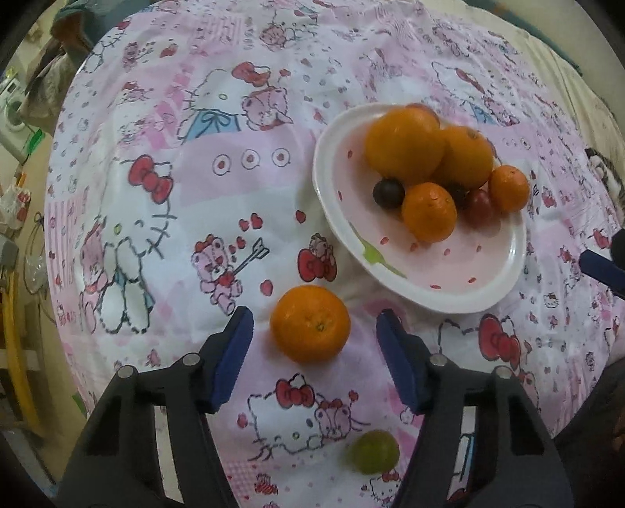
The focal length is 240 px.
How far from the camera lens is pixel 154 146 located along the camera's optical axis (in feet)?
0.51

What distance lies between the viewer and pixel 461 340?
145 mm

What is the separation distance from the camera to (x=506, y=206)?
15.4 centimetres

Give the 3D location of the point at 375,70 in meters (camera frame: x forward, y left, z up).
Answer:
(0.216, -0.072, 0.209)

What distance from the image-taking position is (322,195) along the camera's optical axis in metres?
0.15

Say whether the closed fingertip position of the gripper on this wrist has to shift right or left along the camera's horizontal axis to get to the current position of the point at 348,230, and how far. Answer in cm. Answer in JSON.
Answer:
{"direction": "right", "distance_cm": 2.2}

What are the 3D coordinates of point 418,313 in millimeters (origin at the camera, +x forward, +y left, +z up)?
(151, -72, -43)

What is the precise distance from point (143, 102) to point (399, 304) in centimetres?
30.6

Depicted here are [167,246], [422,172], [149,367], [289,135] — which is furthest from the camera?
[289,135]

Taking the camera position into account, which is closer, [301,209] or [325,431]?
[325,431]

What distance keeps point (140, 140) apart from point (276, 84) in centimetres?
13.8

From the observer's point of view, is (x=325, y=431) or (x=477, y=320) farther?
(x=477, y=320)

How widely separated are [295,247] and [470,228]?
0.496 feet

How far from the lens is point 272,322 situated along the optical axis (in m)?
0.12

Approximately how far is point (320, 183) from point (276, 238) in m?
0.05

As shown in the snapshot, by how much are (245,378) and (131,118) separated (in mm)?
247

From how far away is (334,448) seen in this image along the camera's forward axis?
0.372ft

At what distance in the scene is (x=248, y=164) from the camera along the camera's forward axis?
0.17 m

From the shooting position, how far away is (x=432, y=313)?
151 millimetres

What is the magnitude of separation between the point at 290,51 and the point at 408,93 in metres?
0.15

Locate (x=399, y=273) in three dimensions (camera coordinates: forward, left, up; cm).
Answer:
(14.8, -5.5, -1.4)

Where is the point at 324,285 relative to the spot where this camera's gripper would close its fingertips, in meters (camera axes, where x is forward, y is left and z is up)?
(0.023, -0.007, 0.012)

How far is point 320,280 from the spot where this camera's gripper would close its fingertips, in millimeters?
29

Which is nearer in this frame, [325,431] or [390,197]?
[325,431]

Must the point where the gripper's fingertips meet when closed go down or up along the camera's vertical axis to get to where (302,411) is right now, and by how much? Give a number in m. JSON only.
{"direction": "down", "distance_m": 0.061}

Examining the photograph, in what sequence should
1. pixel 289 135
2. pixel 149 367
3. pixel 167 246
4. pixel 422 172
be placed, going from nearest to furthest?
pixel 149 367, pixel 167 246, pixel 422 172, pixel 289 135

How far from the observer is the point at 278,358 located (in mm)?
134
